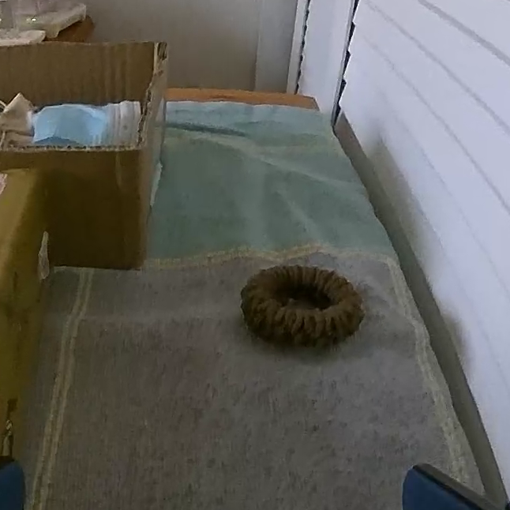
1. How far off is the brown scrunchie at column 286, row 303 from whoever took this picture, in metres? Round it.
Estimated at 0.23 m.
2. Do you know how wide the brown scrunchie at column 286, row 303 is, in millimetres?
Just about 47 mm.
